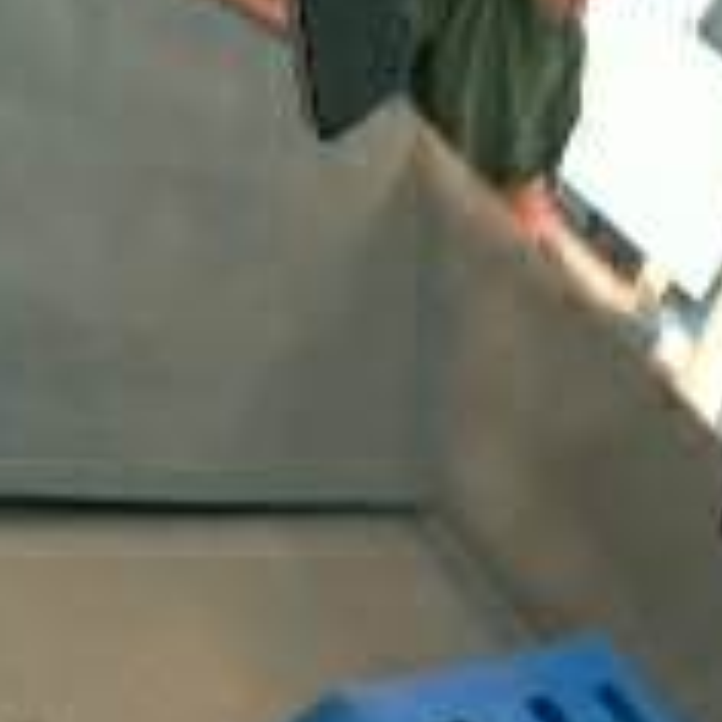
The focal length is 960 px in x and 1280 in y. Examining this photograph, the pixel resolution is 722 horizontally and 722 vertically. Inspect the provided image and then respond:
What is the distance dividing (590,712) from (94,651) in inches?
8.76

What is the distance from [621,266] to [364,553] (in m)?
1.96

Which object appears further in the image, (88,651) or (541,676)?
(541,676)

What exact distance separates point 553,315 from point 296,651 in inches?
10.92

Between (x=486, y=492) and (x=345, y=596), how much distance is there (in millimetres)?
156

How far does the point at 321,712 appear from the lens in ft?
0.67

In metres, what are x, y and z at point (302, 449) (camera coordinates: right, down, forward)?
(-0.031, 0.038, 0.540)

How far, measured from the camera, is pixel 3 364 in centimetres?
40.1

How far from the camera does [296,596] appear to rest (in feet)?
1.55

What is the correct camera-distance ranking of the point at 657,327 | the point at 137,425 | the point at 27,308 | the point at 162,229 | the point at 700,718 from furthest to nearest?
the point at 657,327 → the point at 700,718 → the point at 162,229 → the point at 137,425 → the point at 27,308

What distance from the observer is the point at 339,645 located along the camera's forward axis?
0.46 metres

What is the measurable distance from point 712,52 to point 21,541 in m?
2.75

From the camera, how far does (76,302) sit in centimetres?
43.3

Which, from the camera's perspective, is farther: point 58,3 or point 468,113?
point 468,113

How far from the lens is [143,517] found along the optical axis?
0.45 metres

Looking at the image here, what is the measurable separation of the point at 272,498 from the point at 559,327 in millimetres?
222

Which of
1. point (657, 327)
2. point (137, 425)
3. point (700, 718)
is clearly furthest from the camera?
point (657, 327)

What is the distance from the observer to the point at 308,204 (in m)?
0.57

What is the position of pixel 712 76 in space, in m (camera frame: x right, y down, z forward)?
(1.036, -0.632, 2.747)

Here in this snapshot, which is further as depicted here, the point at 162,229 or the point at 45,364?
the point at 162,229

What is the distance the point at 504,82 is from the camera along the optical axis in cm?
161.7

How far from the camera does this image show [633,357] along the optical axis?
599mm

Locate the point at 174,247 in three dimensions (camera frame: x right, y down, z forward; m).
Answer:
(-0.088, -0.040, 0.484)
